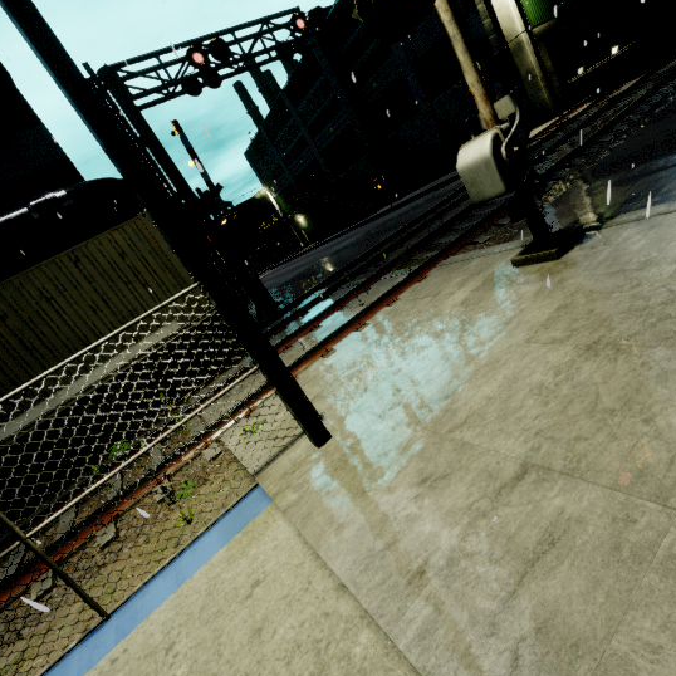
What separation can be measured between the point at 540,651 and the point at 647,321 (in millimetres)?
2481

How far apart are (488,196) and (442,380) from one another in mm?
2437

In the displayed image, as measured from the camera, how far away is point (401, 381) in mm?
4381

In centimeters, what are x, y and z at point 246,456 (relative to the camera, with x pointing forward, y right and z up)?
(493, -108, -143)

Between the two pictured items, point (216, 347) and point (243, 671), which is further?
point (216, 347)

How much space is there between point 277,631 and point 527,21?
91.6 ft

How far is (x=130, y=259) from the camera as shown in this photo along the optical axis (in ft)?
30.9

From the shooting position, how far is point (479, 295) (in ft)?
17.3

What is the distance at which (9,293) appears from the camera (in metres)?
8.48

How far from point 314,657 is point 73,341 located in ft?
29.1

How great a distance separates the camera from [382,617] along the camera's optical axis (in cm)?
213

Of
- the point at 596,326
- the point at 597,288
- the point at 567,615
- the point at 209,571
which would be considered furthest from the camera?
the point at 597,288

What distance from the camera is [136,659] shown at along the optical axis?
10.2ft

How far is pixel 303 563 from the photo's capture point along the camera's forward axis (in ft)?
9.73

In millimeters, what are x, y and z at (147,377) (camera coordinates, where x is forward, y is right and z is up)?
(9558, -4373, -910)

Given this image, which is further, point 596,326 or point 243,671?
point 596,326

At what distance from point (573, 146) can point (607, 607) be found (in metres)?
14.0

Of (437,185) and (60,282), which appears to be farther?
(437,185)

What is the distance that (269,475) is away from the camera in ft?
13.8

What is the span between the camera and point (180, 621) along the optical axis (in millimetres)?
3189

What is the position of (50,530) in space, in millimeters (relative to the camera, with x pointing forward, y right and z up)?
(6836, -4635, -3125)

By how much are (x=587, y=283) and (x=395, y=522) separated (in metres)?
3.08

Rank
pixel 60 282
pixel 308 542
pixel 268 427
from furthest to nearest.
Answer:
pixel 60 282 > pixel 268 427 > pixel 308 542
